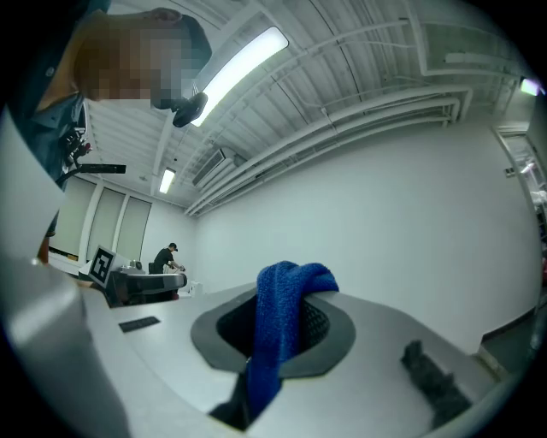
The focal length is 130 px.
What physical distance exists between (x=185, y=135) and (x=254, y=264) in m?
2.195

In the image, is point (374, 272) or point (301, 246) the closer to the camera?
point (374, 272)

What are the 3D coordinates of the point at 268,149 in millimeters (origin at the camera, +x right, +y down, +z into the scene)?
(-97, -850, 1425)

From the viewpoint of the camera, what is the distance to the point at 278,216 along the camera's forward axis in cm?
176.7

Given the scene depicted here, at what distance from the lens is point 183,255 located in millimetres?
3279

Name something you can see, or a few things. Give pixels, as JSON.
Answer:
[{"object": "cloth", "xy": [279, 329]}]

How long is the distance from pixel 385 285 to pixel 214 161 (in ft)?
8.411

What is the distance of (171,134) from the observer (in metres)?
1.401

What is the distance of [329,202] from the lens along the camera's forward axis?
133.6cm

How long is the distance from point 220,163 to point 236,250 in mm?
1452

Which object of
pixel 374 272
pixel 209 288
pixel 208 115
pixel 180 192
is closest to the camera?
pixel 374 272

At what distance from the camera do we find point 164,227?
10.137 feet

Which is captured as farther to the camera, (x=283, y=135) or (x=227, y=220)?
(x=227, y=220)

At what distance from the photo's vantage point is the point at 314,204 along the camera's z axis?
144.4 cm

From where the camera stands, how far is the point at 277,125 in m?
1.440

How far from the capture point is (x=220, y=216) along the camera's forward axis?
9.478ft

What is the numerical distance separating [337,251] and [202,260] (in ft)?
11.045

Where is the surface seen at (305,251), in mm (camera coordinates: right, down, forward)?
(319, 343, 1395)
